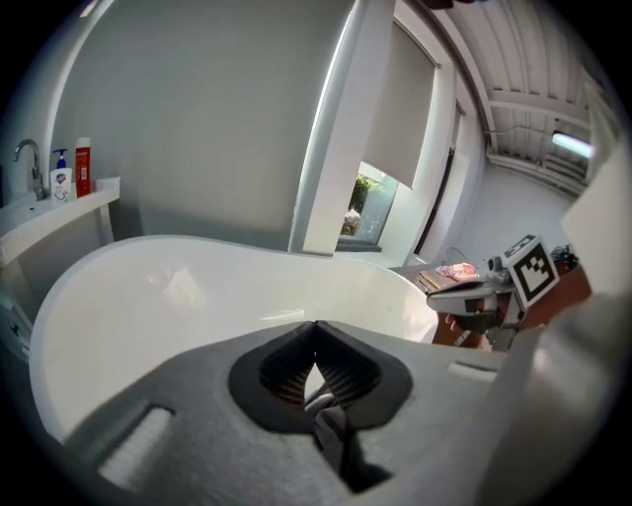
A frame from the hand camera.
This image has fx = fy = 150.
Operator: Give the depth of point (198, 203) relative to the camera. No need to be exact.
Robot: 56 centimetres
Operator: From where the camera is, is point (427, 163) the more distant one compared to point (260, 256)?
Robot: yes
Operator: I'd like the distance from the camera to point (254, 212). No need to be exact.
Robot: 71 centimetres
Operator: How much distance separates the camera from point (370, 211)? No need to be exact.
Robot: 135 centimetres
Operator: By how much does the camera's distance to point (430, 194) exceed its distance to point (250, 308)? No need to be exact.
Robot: 38 centimetres
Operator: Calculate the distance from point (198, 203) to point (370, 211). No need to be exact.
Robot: 132 centimetres
